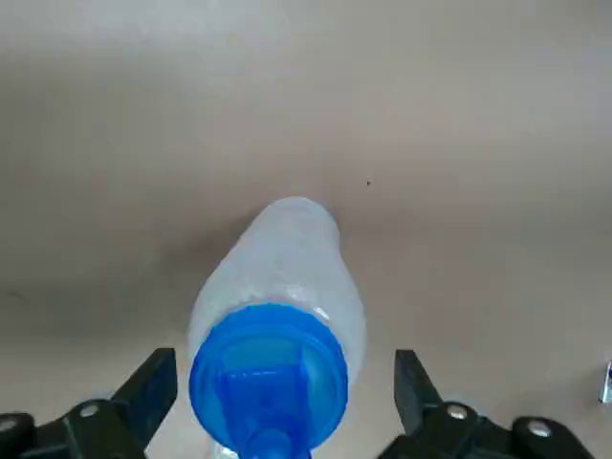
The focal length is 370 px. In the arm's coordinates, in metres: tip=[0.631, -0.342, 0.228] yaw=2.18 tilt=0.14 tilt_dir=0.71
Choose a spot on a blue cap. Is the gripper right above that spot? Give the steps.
Blue cap: pixel (269, 382)
Where the gripper would land: (288, 355)
Offset right in the image ~ -0.005 m
Offset up in the image ~ 0.009 m (measured in the arm's xy plane; from this camera angle, the point appears below the landing spot)
Image right, in the arm's axes = (cos(yaw), sin(yaw)) = (cos(2.18), sin(2.18)) = (-0.572, 0.820)
Image up, in the arm's axes = (-sin(yaw), cos(yaw)) = (-0.820, -0.572)
Move = offset right * image right + offset up * image up = -0.005 * (-0.572, 0.820) + 0.009 * (-0.820, -0.572) = (-0.005, -0.009) m
Goal = tip + move = (0.631, -0.342) + (-0.005, -0.009) = (0.626, -0.351) m
Distance to move = sqrt((-0.005)**2 + (-0.009)**2) = 0.010 m
Lined up (within 0.02 m)? 0.010 < 0.02, so yes
